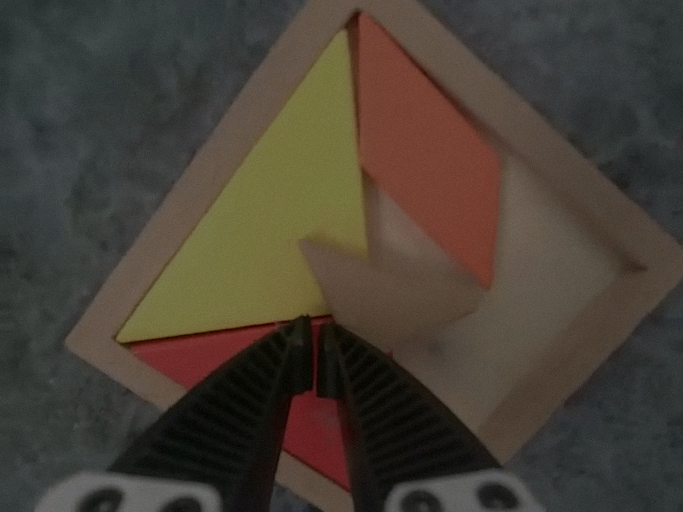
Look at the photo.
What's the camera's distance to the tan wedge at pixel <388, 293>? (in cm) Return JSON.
{"answer_cm": 13.8}
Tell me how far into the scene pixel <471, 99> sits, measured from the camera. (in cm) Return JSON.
{"answer_cm": 12.8}
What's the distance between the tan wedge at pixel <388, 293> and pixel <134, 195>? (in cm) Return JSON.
{"answer_cm": 7.7}
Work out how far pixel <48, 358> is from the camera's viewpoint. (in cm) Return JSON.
{"answer_cm": 14.7}
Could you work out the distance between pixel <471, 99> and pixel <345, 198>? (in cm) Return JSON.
{"answer_cm": 4.2}
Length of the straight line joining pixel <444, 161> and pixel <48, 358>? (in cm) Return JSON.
{"answer_cm": 13.0}
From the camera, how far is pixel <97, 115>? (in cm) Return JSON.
{"answer_cm": 13.3}
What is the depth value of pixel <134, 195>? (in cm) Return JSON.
{"answer_cm": 13.7}
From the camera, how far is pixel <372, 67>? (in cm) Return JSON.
{"answer_cm": 12.3}
